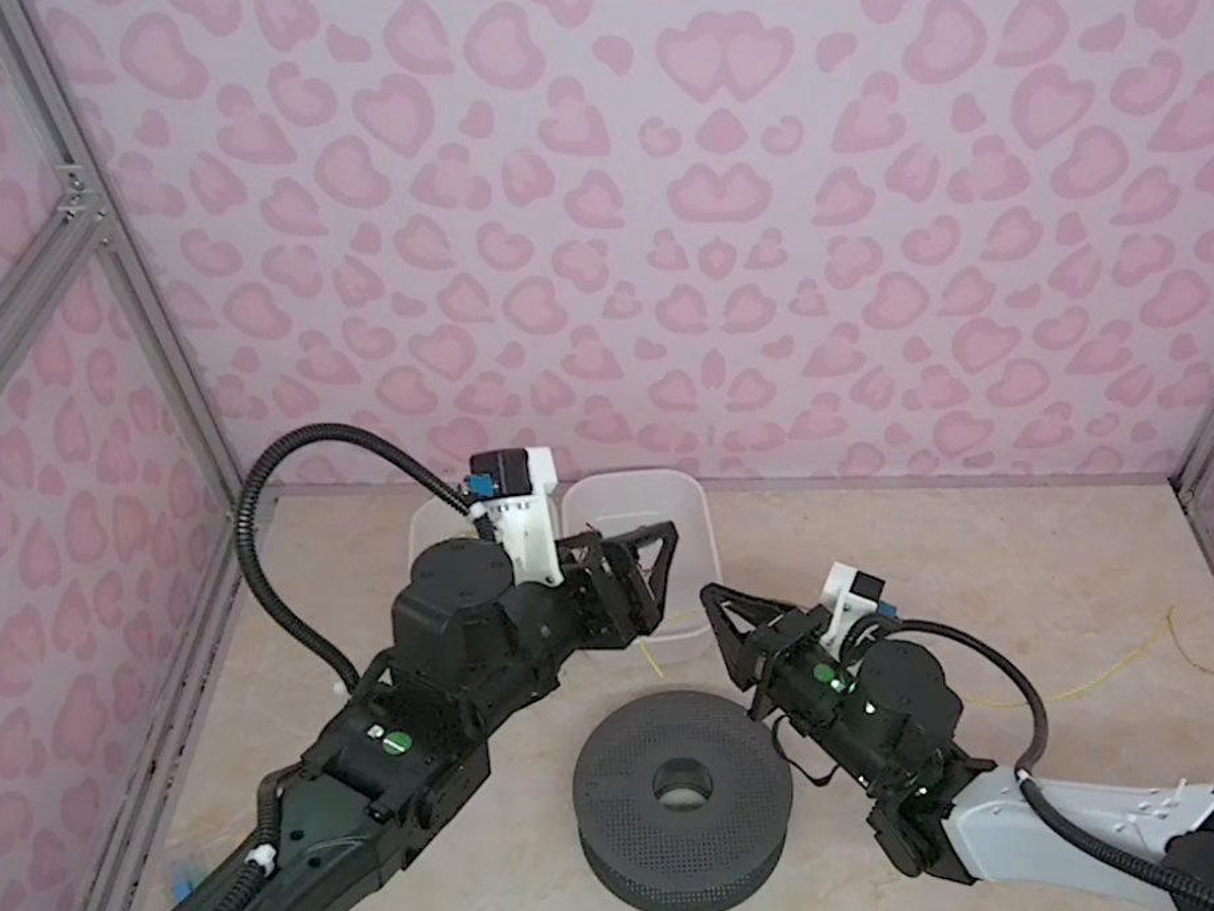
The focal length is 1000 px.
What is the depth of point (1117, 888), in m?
0.566
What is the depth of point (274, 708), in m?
1.043
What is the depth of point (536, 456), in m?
0.644
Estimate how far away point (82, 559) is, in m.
0.969
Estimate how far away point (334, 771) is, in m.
0.533
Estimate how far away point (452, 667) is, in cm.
54.5
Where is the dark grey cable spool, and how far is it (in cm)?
(699, 846), 86.3 cm
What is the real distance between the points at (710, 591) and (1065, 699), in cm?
29.3
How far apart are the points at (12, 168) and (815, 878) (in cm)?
95.3
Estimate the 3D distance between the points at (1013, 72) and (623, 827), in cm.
75.9
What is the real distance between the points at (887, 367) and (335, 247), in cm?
61.1
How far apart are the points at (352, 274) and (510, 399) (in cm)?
22.2
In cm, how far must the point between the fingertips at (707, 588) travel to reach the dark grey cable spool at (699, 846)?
22.8
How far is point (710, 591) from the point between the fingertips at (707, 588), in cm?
0.6
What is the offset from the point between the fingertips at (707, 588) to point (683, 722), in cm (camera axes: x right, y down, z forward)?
-1.7, 12.8, 12.6
